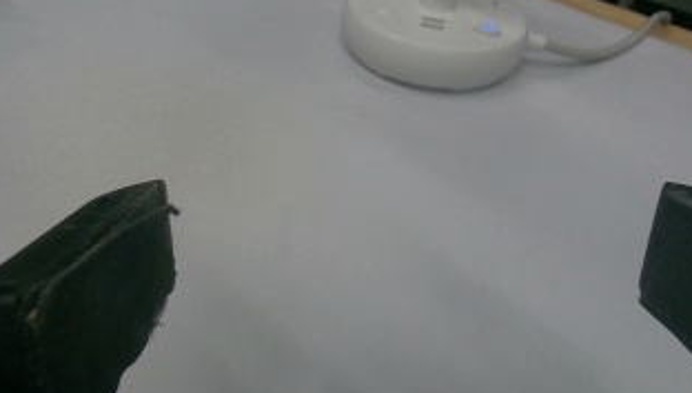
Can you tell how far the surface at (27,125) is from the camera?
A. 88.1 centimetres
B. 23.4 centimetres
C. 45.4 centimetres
B. 23.4 centimetres
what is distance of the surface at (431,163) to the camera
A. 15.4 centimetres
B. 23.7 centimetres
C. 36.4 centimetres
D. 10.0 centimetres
B. 23.7 centimetres
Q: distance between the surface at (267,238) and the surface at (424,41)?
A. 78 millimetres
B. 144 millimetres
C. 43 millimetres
B. 144 millimetres
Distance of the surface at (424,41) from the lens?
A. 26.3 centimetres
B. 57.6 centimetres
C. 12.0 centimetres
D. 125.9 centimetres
A. 26.3 centimetres
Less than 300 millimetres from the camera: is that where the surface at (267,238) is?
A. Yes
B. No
A. Yes
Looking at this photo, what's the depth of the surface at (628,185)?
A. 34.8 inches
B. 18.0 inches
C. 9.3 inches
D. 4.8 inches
C. 9.3 inches
